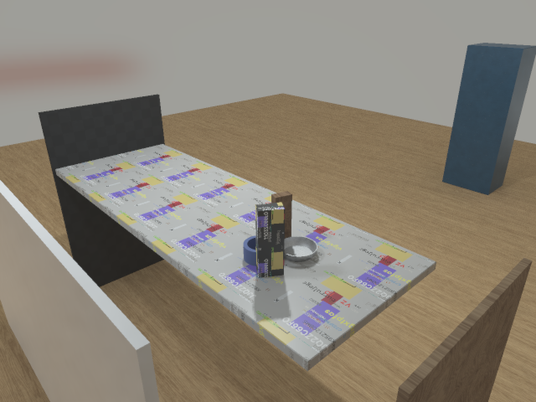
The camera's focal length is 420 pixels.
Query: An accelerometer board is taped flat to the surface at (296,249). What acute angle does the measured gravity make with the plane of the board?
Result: roughly 89°
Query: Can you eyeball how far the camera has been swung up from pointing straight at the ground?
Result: roughly 65°
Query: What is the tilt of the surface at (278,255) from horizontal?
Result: roughly 90°
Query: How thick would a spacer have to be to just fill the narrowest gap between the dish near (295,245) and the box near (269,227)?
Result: roughly 1 in
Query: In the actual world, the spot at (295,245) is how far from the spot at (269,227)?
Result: roughly 9 in
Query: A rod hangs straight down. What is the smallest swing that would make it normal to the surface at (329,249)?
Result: roughly 0°
